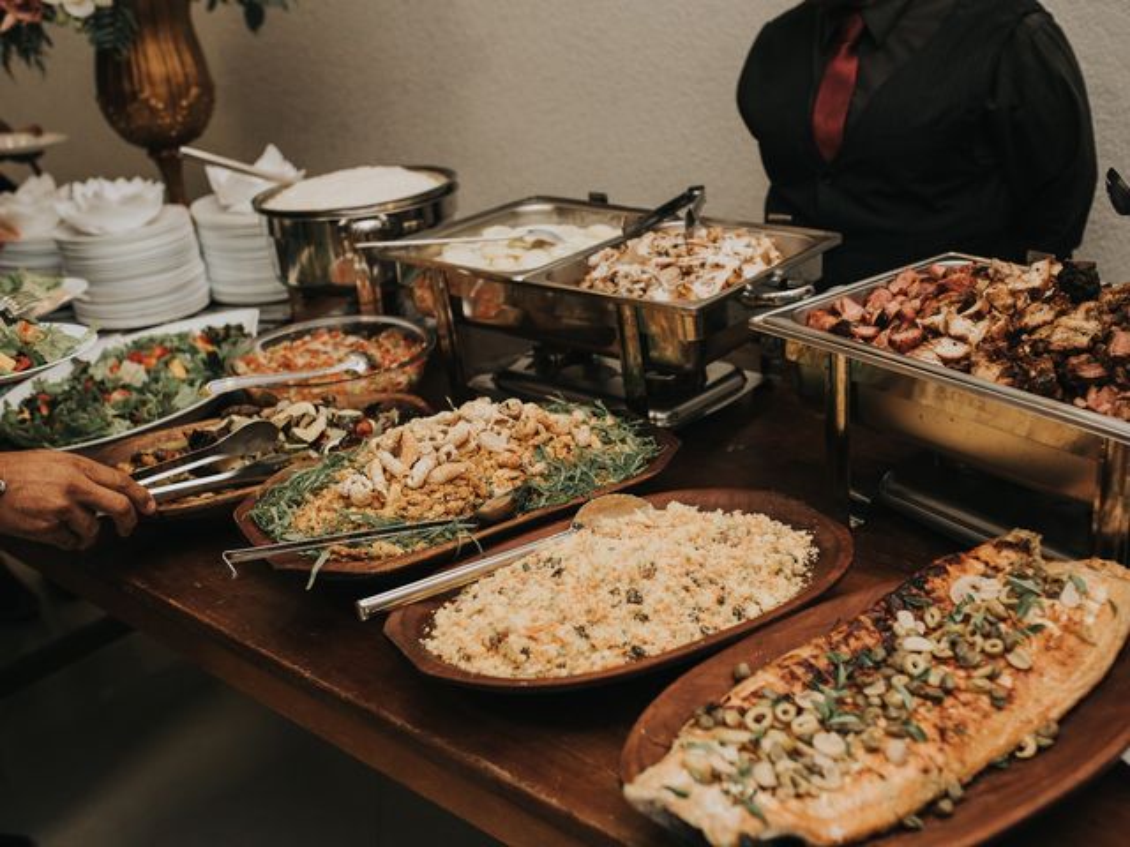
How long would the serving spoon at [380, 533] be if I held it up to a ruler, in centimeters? about 31.5 centimeters
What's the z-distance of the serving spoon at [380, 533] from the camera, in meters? about 1.748 meters
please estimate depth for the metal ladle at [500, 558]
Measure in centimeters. about 171.3 centimeters
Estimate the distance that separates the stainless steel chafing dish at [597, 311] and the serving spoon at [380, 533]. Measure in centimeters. about 47.2 centimeters
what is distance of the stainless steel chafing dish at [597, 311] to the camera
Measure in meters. about 2.063 meters
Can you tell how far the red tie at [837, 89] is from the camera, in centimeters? about 263.5 centimeters
